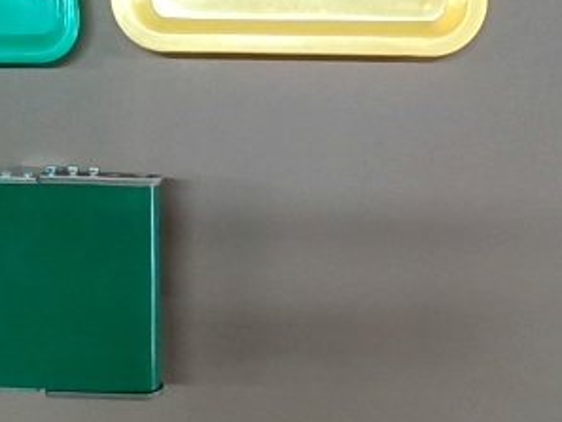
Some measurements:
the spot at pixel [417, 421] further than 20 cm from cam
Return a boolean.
true
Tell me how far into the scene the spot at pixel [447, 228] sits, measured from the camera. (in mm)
566
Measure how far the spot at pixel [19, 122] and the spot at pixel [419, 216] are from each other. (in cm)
31.3
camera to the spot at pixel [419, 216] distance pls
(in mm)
565
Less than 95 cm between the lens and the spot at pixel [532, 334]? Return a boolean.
true
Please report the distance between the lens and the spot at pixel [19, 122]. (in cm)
55.9
